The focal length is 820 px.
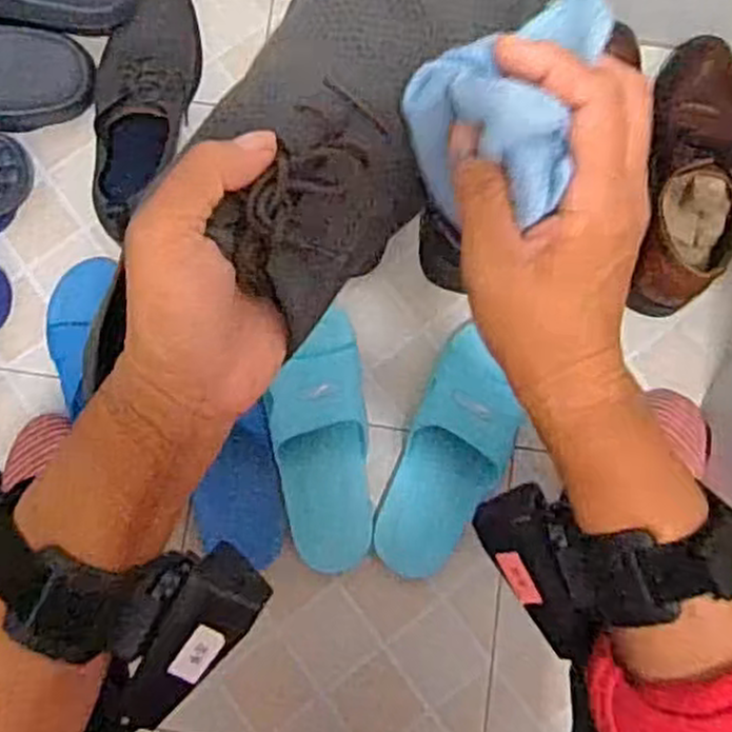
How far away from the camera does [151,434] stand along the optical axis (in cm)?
28.6

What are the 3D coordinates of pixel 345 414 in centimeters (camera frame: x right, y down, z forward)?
(-2.1, 4.4, 78.2)

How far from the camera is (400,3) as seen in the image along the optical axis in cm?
30.3

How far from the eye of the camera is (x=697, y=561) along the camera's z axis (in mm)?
313

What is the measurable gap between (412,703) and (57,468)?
1.953 feet

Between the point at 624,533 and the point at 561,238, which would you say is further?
the point at 624,533

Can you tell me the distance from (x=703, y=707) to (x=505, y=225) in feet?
0.60

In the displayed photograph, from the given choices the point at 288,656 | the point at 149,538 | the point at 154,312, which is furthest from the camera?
the point at 288,656

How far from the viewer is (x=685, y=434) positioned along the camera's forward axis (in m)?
0.81

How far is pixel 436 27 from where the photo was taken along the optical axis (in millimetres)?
303

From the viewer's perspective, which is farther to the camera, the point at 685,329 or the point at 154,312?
the point at 685,329

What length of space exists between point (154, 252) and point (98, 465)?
80mm

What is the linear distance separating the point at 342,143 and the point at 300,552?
55.7 centimetres

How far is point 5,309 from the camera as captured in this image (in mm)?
802

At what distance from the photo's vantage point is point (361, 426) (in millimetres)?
785

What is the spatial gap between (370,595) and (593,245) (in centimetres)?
58.2

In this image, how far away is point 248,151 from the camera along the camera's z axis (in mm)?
277

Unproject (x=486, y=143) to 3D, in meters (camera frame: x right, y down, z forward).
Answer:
(0.041, -0.078, 0.284)

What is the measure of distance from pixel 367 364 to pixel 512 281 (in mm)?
530

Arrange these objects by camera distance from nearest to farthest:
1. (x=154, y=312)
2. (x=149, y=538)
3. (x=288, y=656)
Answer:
(x=154, y=312), (x=149, y=538), (x=288, y=656)

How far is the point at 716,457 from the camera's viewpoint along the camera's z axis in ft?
2.67

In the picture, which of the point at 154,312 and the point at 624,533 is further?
the point at 624,533

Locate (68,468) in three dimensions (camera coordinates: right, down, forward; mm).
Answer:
(-109, 37, 293)
